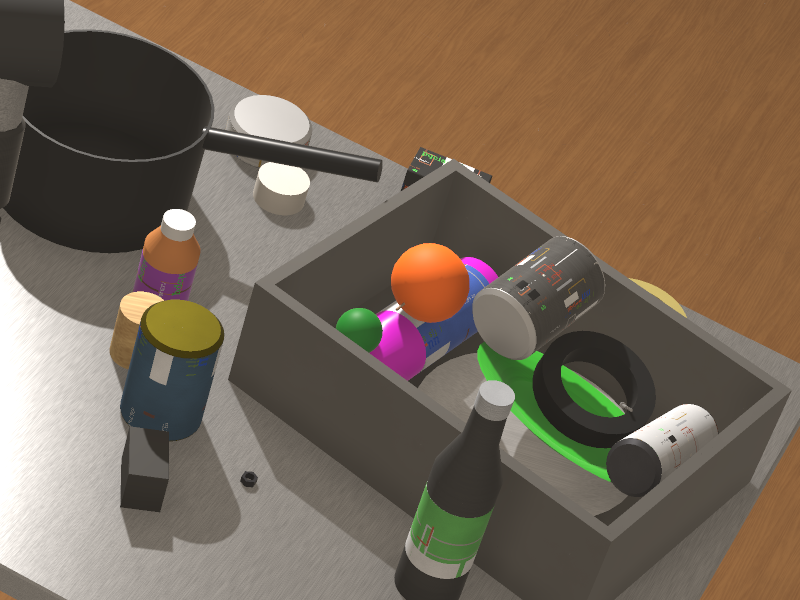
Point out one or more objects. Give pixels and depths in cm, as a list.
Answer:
- block [144, 469]: 239.3 cm
- ball [361, 328]: 252.1 cm

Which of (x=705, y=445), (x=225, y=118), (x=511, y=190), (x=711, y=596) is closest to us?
(x=705, y=445)

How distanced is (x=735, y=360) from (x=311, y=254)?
400 mm

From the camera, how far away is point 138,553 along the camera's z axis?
2.38m

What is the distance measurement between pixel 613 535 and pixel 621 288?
13.15 inches

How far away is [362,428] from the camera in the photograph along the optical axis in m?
2.48

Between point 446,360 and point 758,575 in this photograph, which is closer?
point 446,360

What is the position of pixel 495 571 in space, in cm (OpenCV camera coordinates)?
(8.3, 23.7, 245.0)

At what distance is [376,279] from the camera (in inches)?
105.46

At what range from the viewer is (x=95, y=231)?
2.63 m

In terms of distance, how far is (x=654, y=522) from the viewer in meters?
2.43

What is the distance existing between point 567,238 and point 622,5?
2.21 m

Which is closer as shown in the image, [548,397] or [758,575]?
[548,397]

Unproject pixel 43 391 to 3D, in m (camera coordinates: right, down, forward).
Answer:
(-0.317, 0.081, 2.494)

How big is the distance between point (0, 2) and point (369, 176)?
0.60 metres

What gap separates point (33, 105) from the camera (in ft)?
8.99

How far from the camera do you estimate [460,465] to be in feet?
7.59

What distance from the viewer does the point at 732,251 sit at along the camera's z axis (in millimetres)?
4289
